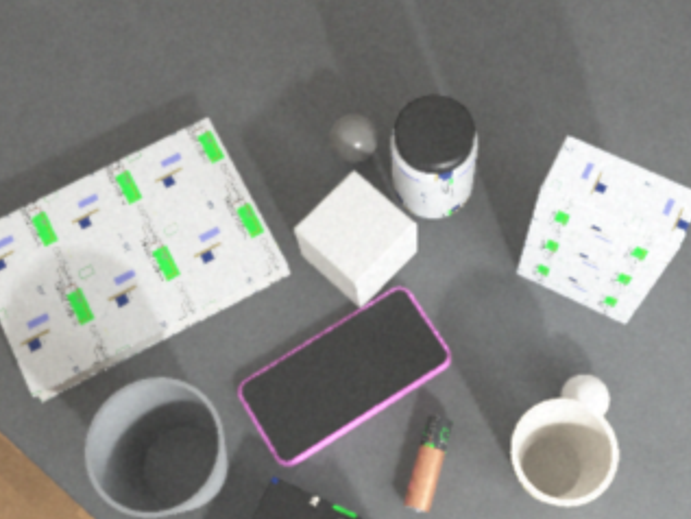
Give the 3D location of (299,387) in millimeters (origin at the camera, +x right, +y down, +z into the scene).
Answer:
(-33, 92, 773)

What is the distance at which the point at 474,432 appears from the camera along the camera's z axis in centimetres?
76.3

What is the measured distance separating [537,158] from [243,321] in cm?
26.0

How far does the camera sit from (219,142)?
827 mm

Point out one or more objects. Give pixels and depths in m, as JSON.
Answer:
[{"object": "battery", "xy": [428, 463], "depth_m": 0.740}, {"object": "cup", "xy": [563, 452], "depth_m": 0.751}, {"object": "jar", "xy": [432, 155], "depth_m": 0.730}]

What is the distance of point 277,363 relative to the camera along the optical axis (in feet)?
2.560

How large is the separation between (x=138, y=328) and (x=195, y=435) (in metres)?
0.088

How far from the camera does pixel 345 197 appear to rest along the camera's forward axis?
762 millimetres

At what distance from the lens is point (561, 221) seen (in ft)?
2.202

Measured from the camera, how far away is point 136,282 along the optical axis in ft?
2.608

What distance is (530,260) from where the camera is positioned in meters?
0.761

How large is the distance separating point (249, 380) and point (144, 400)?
3.47 inches

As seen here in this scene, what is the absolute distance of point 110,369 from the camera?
2.609ft

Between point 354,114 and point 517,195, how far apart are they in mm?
140

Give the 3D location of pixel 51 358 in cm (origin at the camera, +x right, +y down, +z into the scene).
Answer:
(-21.1, 7.1, 78.0)
